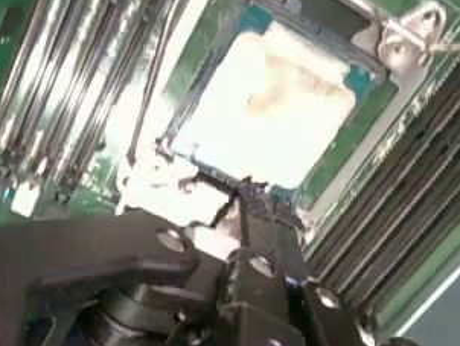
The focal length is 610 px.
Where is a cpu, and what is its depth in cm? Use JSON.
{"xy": [281, 113], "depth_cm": 18.9}
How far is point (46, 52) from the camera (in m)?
0.185
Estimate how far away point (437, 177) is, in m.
0.208
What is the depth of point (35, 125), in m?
0.198
